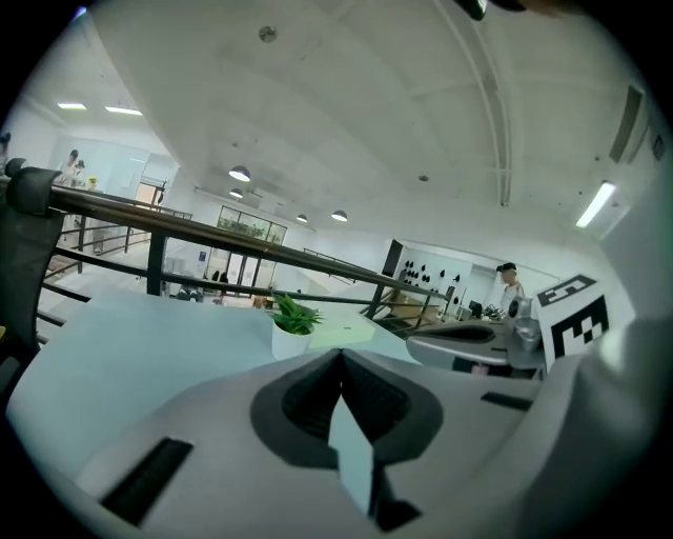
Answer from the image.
Prompt: Camera distance of the spot at pixel <453, 331>?
Response: 0.14 meters

Prompt: Compared with the spot at pixel <223, 315>, is the spot at pixel <362, 153> farther from the camera? (Y/N)
Response: Y

Prompt: Please tell me whether the spot at pixel <374, 228> or the spot at pixel <246, 265> is farther from the camera.
Response: the spot at pixel <246, 265>

Prompt: What's the distance to the spot at pixel <451, 181> from the camera position?
Response: 2.87 meters

